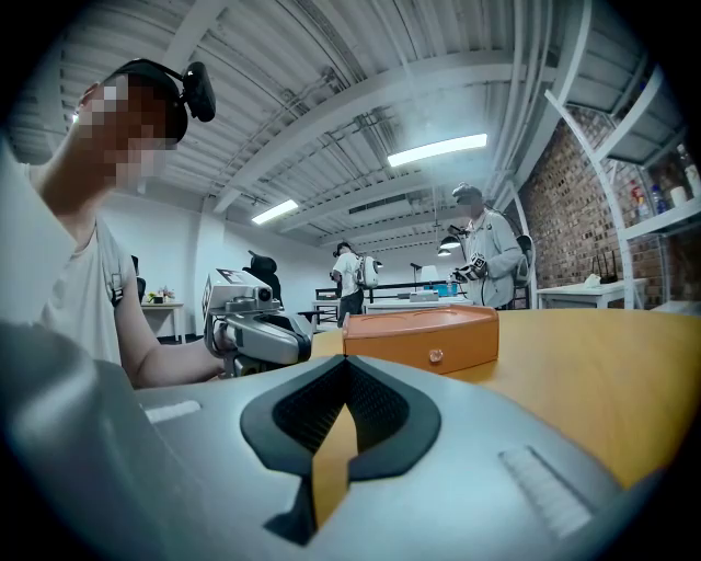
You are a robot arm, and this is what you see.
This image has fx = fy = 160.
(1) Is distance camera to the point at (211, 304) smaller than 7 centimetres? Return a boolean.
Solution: false
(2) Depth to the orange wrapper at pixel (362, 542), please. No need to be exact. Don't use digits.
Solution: orange wrapper not found
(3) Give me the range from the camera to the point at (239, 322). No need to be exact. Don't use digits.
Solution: fourteen centimetres
